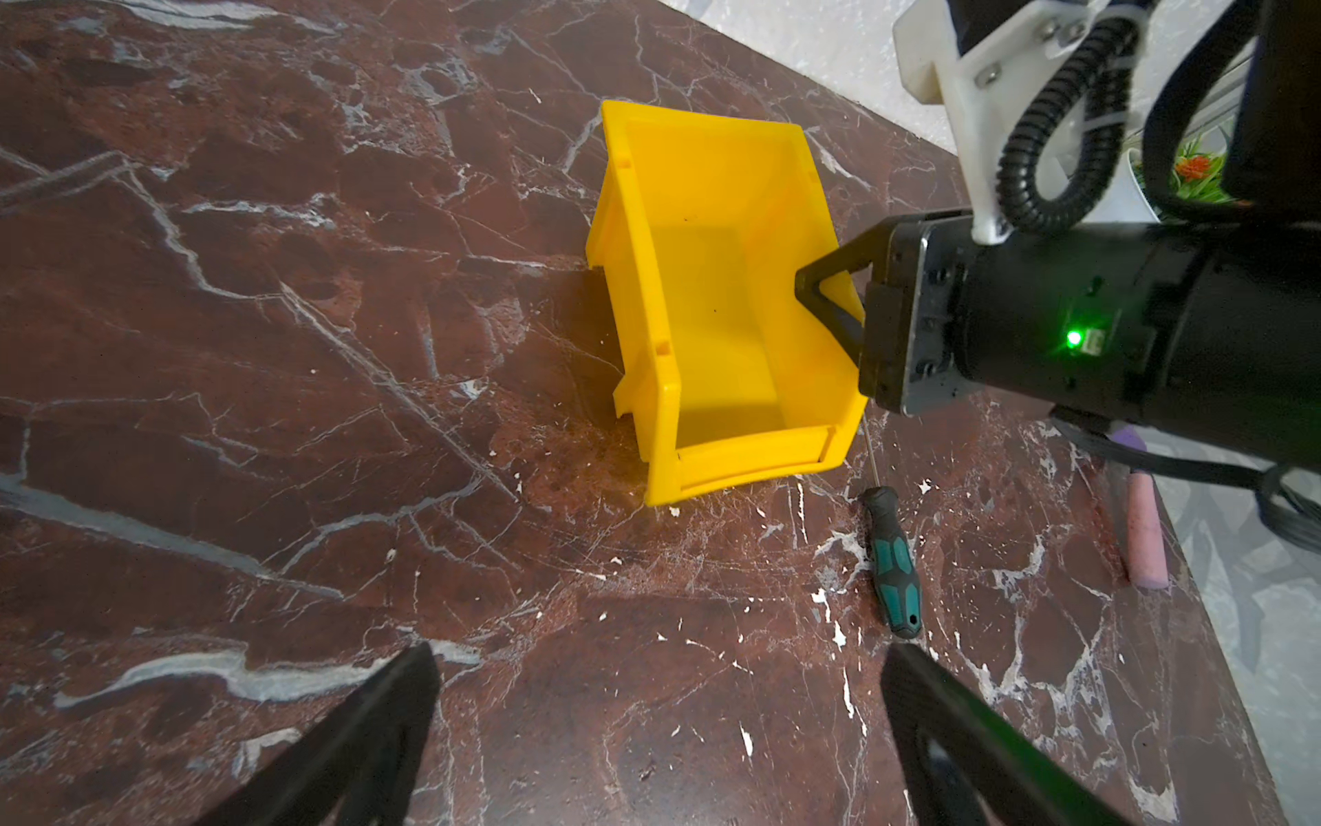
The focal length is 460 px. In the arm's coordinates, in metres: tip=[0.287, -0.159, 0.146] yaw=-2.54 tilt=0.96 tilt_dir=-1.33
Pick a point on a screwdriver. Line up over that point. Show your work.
Screwdriver: pixel (889, 565)
Going straight down, the gripper lands at: (524, 646)
Error right in the image ~ 0.219 m
Error up in the image ~ 0.039 m
Image right, in the arm's axes = (cos(yaw), sin(yaw)) = (cos(-2.54), sin(-2.54)) = (-0.824, -0.566)
Image up, in the arm's axes = (-sin(yaw), cos(yaw)) = (0.566, -0.824)
Move = error right * image right + error up * image up = 0.219 * (-0.824, -0.566) + 0.039 * (0.566, -0.824) = (-0.158, -0.156) m
Goal = tip + move = (0.287, -0.159) + (-0.158, -0.156) = (0.129, -0.315) m
Distance to move = sqrt((-0.158)**2 + (-0.156)**2) = 0.222 m
Lined up to begin with (within 0.02 m)? 0.222 >= 0.02, so no
